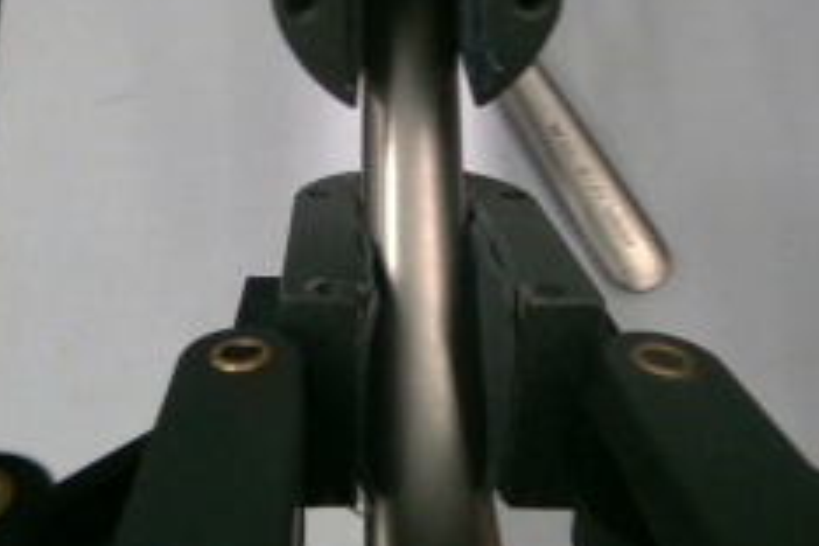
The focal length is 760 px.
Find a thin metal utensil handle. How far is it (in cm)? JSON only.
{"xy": [624, 239], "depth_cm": 15.1}
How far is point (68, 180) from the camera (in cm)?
16.7
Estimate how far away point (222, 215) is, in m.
0.161
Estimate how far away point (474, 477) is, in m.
0.078
